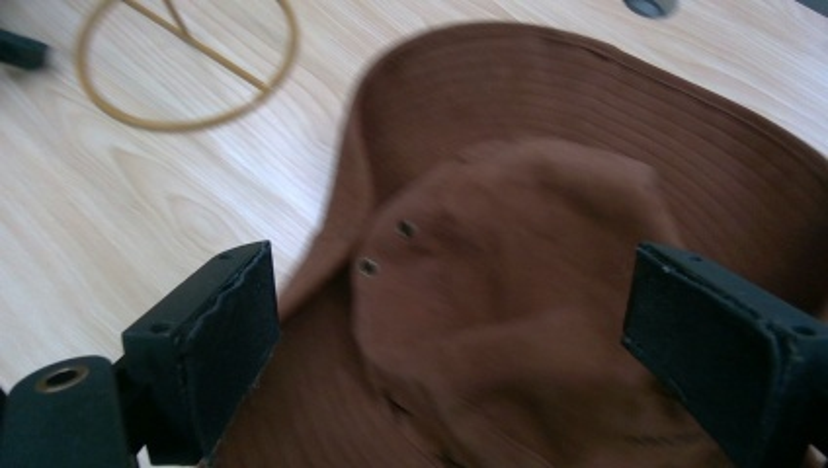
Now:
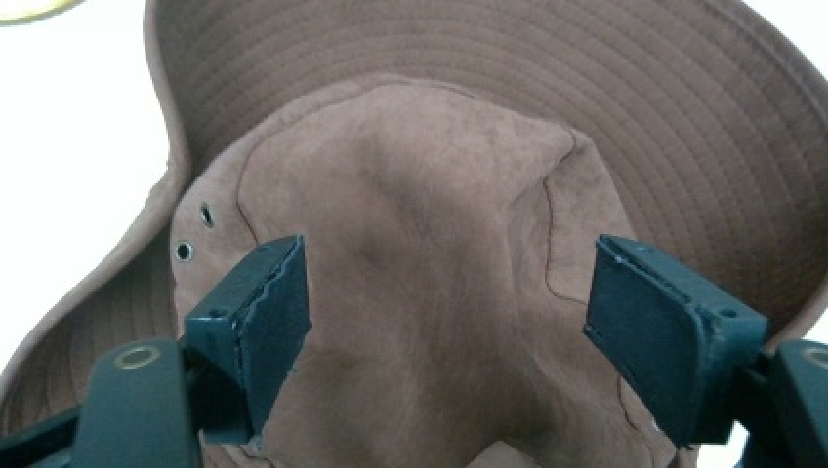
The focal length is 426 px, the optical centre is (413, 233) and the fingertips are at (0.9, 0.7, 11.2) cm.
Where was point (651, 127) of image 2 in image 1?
[682, 186]
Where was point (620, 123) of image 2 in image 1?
[659, 185]
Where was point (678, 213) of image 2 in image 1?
[718, 246]
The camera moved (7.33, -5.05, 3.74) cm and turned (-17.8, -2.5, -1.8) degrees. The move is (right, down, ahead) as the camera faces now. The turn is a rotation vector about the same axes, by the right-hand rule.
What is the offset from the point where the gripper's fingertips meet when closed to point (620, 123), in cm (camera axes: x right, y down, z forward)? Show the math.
In image 1: (659, 185)
Lens distortion: small
With the camera's turn undone = (659, 185) rotated by (17.8, 2.5, 1.8) degrees = (712, 47)
Shift in x = 712 - 620 = 92 px
Pixels from centre = 712 - 413 = 299 px
Depth = (focal length * move right - pixels from centre * move ahead) / shift = (426 * 7.33 - 299 * 3.74) / 92 = (3122.58 - 1118.26) / 92 = 2004.32 / 92 = 21.8 cm
Right of the camera = (x - centre x) * depth / focal length = (620 - 413) * 21.8 / 426 = 10.6 cm
Down from the camera = (y - centre y) * depth / focal length = (123 - 233) * 21.8 / 426 = -5.6 cm
Offset = (right, down, depth) - fingertips = (10.6, -5.6, 21.8) - (0.9, 0.7, 11.2) = (9.7, -6.3, 10.6) cm
Between the fingers? no
